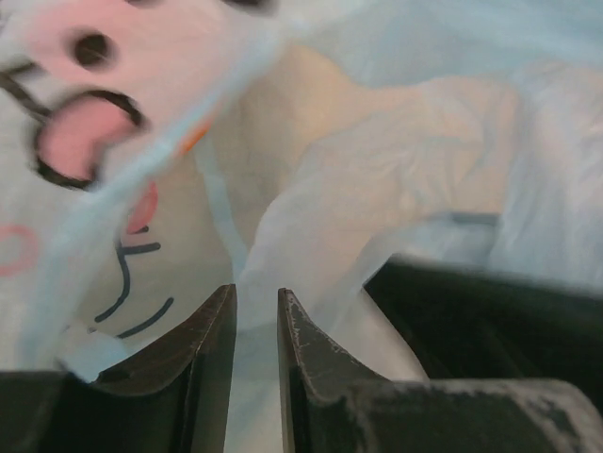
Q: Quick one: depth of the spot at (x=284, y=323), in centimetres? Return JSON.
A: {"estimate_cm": 10.8}
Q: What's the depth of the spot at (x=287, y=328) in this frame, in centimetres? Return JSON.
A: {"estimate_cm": 10.3}
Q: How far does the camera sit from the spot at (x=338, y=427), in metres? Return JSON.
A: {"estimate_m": 0.035}
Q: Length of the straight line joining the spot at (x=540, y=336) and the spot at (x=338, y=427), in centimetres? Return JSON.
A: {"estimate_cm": 7.7}
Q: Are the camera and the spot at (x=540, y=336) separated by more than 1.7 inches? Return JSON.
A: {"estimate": true}
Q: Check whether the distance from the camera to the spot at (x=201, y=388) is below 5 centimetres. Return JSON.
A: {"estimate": false}
